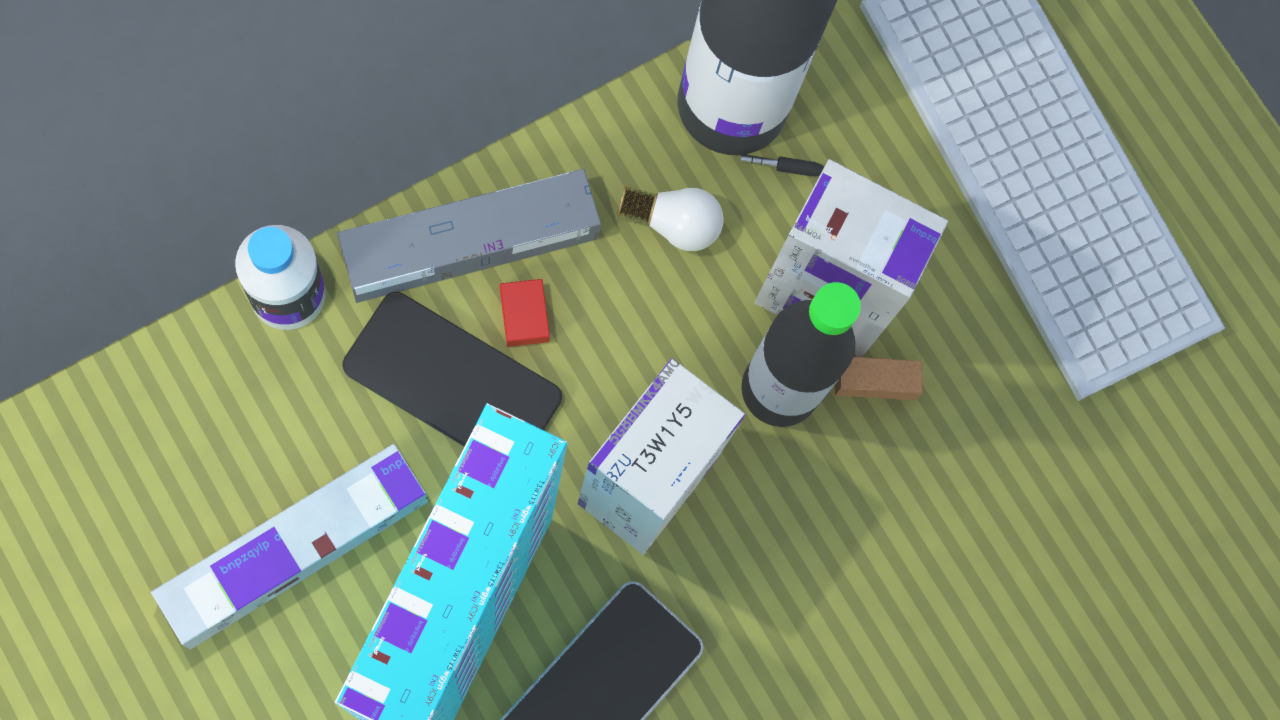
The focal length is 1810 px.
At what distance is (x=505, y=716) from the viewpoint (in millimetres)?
1285

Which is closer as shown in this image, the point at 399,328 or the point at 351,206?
the point at 399,328

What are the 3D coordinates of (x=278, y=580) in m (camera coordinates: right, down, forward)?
(-0.253, 0.154, 1.266)

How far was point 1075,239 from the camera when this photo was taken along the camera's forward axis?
4.583ft

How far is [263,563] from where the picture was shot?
1.268 meters

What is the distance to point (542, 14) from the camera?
2.180 metres

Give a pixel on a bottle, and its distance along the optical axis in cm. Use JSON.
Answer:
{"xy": [281, 277], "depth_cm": 125.9}

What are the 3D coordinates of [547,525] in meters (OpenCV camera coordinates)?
(-0.067, 0.119, 1.305)

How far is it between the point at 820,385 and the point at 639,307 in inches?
7.77

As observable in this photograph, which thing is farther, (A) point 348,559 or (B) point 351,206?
(B) point 351,206

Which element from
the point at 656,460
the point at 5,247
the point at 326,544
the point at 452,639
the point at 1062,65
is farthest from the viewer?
the point at 5,247

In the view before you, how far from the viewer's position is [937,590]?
133.9 centimetres

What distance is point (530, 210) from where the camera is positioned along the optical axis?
134.6cm

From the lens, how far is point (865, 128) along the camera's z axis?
1.424 m

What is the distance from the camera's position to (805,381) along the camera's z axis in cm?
122.4

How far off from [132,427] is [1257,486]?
33.21 inches

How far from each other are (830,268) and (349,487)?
1.223 ft

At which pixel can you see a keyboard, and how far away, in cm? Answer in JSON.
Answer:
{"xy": [1047, 184], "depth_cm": 141.0}

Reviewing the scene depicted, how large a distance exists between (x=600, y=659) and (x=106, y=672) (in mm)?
349
